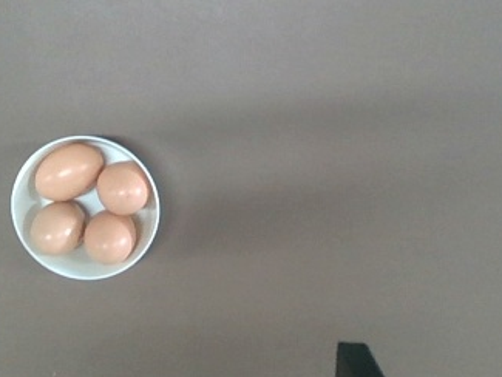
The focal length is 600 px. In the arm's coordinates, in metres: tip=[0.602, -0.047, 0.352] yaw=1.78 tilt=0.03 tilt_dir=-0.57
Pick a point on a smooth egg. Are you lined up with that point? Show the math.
Smooth egg: pixel (111, 235)
Going straight down, the gripper lands at: (198, 151)
Offset right in the image ≈ -0.069 m
Offset up in the image ≈ -0.059 m
Image right, in the arm's axes = (cos(yaw), sin(yaw)) = (cos(1.78), sin(1.78)) = (-0.208, 0.978)
Image up, in the arm's axes = (-sin(yaw), cos(yaw)) = (-0.978, -0.208)
Move = offset right × image right + offset up × image up = -0.069 × (-0.208, 0.978) + (-0.059) × (-0.978, -0.208) = (0.072, -0.055) m
Target = tip + move = (0.602, -0.047) + (0.072, -0.055) = (0.674, -0.102) m
Length of the move = √(0.072² + (-0.055)²) = 0.091 m
Lined up (within 0.02 m)? 0.091 ≥ 0.02, so no
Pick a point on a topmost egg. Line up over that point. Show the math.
Topmost egg: pixel (67, 173)
Going straight down, the gripper lands at: (198, 151)
Offset right in the image ≈ -0.104 m
Offset up in the image ≈ -0.011 m
Image right, in the arm's axes = (cos(yaw), sin(yaw)) = (cos(1.78), sin(1.78)) = (-0.208, 0.978)
Image up, in the arm's axes = (-sin(yaw), cos(yaw)) = (-0.978, -0.208)
Move = offset right × image right + offset up × image up = -0.104 × (-0.208, 0.978) + (-0.011) × (-0.978, -0.208) = (0.032, -0.099) m
Target = tip + move = (0.602, -0.047) + (0.032, -0.099) = (0.634, -0.146) m
Length of the move = √(0.032² + (-0.099)²) = 0.104 m
Lined up to begin with (within 0.02 m)? 0.104 ≥ 0.02, so no
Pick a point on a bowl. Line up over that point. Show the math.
Bowl: pixel (76, 266)
Going straight down, the gripper lands at: (198, 151)
Offset right in the image ≈ -0.100 m
Offset up in the image ≈ -0.088 m
Image right, in the arm's axes = (cos(yaw), sin(yaw)) = (cos(1.78), sin(1.78)) = (-0.208, 0.978)
Image up, in the arm's axes = (-sin(yaw), cos(yaw)) = (-0.978, -0.208)
Move = offset right × image right + offset up × image up = -0.100 × (-0.208, 0.978) + (-0.088) × (-0.978, -0.208) = (0.107, -0.079) m
Target = tip + move = (0.602, -0.047) + (0.107, -0.079) = (0.709, -0.126) m
Length of the move = √(0.107² + (-0.079)²) = 0.133 m
Lined up to begin with (within 0.02 m)? 0.133 ≥ 0.02, so no
